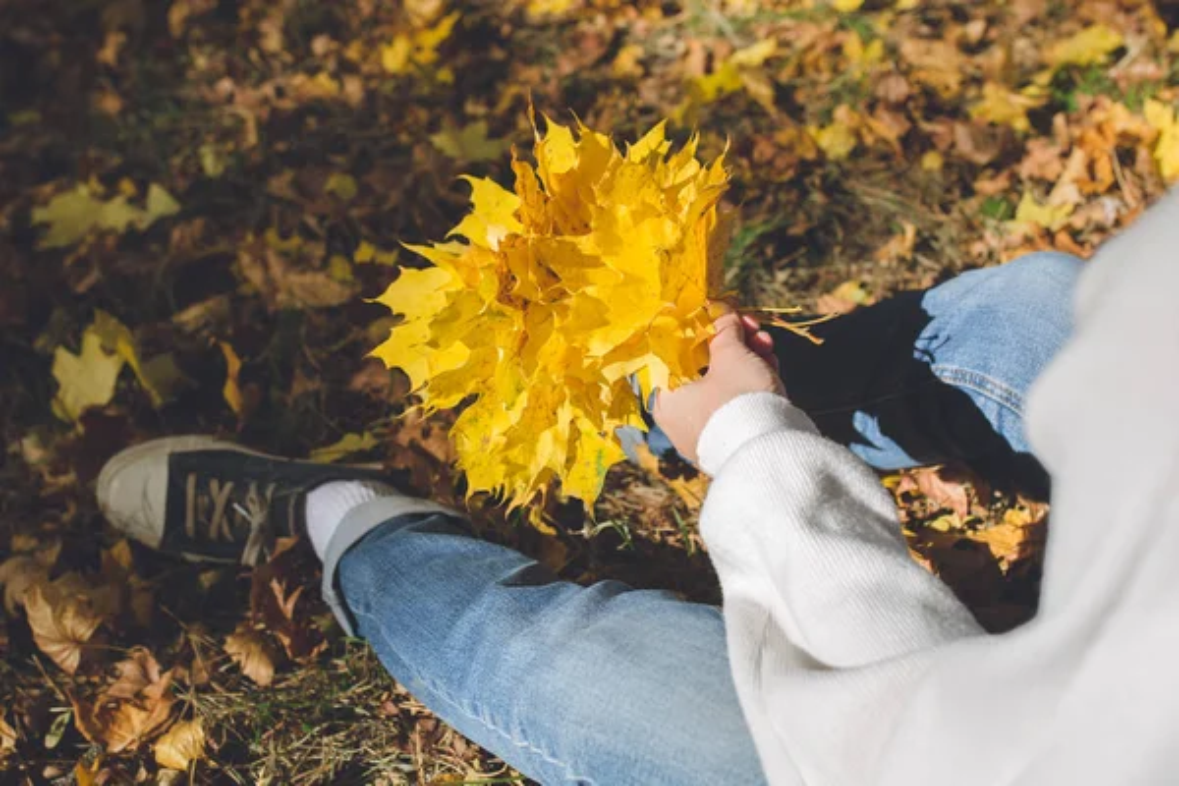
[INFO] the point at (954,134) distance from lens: 1.6 m
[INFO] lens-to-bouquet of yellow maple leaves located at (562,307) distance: 1.0 m
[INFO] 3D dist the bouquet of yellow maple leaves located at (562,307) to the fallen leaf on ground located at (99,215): 0.9 m
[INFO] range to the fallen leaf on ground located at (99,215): 1.7 m
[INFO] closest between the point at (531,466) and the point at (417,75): The point at (531,466)
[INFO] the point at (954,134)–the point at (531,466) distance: 0.8 m
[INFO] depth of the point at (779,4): 1.9 m
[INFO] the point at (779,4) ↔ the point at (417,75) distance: 0.5 m
